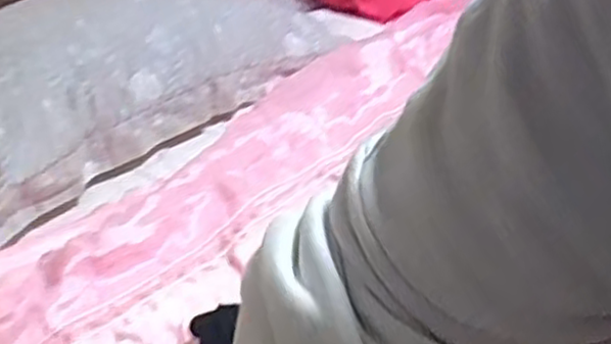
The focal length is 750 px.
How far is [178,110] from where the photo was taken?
40.52 inches

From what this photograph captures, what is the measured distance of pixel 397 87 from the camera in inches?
44.52

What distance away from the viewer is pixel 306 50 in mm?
1213

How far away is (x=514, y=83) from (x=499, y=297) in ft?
0.233

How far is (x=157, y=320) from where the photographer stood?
68.4 centimetres

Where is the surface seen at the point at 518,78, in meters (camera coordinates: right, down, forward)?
(0.066, -0.029, 0.239)

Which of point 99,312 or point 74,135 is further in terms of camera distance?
point 74,135

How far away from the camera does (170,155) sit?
102.3cm

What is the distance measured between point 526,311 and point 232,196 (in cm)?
62.9

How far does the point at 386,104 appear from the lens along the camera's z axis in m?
1.091

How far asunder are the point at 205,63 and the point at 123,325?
48.2 cm

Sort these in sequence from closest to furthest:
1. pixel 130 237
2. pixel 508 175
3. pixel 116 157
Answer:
pixel 508 175
pixel 130 237
pixel 116 157

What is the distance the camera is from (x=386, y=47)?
1.225 metres

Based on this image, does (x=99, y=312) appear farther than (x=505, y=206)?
Yes

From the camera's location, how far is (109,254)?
0.751m

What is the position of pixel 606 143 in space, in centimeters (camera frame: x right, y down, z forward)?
(8.8, -0.8, 22.5)

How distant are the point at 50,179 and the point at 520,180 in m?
0.722

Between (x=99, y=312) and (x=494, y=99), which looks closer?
(x=494, y=99)

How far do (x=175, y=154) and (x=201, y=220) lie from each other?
8.77 inches

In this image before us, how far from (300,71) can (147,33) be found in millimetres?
243

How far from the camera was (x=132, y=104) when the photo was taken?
974 mm

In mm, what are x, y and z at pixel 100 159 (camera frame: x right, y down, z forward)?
(-255, -15, 934)

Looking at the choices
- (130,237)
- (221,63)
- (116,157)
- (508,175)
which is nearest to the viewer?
(508,175)
